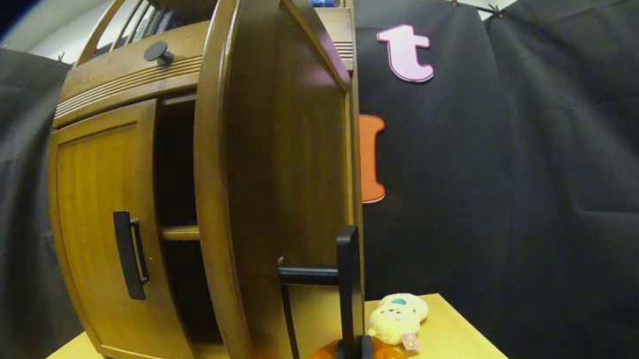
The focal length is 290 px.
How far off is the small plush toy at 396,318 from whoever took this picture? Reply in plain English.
Depth: 616 millimetres.
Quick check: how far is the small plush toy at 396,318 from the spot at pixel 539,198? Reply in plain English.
Just about 686 millimetres.
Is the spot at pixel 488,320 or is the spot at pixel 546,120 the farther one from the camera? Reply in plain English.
The spot at pixel 488,320, it's more distant.
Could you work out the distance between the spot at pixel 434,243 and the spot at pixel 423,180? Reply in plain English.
roughly 263 millimetres
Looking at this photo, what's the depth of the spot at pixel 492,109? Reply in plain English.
Estimated at 917 millimetres.
